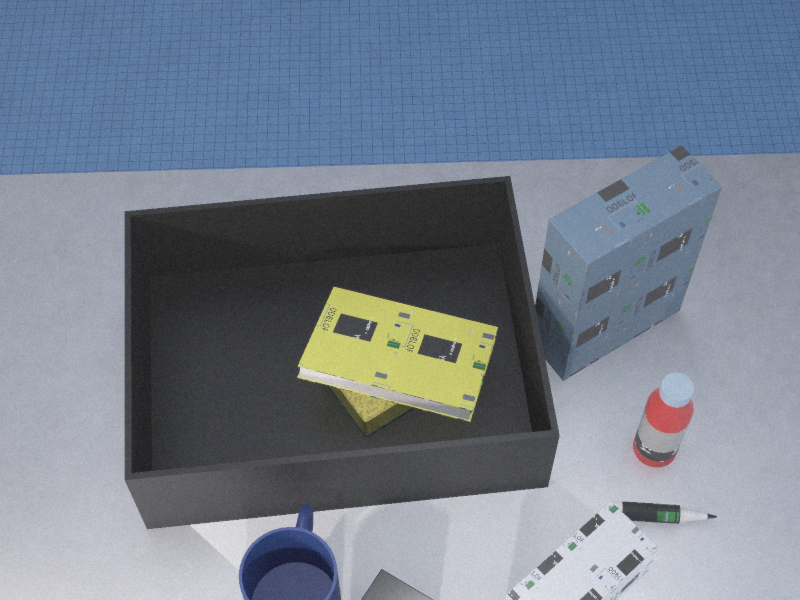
### Give me the range from the camera to the box at (622, 260). Answer in a sentence.
The camera sees the box at (622, 260) at a depth of 123 cm.

### What is the Euclidean distance between pixel (394, 403) and the box at (622, 260)? Answer in a sentence.
The straight-line distance between pixel (394, 403) and the box at (622, 260) is 27 cm.

### Find the distance between the mug at (290, 564) and the camera. Answer in a sentence.
The range from the camera to the mug at (290, 564) is 128 cm.

### How far back from the lens is the book at (399, 353)? Answer in a sentence.
Along the camera's viewing axis, the book at (399, 353) is 132 cm out.

